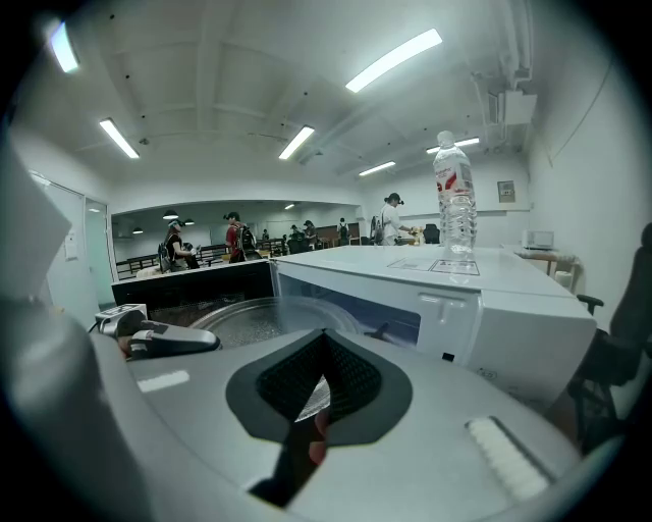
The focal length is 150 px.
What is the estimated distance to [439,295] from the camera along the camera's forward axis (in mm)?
102

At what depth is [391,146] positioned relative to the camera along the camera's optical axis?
3.656m

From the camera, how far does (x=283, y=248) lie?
4.136 m

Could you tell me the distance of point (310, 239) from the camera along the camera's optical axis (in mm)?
3871

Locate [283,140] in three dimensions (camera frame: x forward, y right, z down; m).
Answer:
(3.322, -1.115, -2.986)

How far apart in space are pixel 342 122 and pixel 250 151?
8.296ft

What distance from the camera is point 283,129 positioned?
3.032 m

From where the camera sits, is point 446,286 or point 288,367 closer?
point 288,367

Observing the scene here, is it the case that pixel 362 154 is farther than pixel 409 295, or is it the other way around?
pixel 362 154

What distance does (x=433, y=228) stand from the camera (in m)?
3.600

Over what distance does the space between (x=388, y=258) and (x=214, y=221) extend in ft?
16.393

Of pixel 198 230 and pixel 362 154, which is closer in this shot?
pixel 198 230

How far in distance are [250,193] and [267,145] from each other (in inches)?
56.38

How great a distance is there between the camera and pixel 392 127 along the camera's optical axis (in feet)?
9.467

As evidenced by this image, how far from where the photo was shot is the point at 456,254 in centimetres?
19.7

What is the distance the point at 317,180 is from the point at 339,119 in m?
2.108

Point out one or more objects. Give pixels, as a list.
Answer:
- plate [256,321]

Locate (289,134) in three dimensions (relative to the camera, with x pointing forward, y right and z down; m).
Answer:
(3.219, -0.941, -3.083)
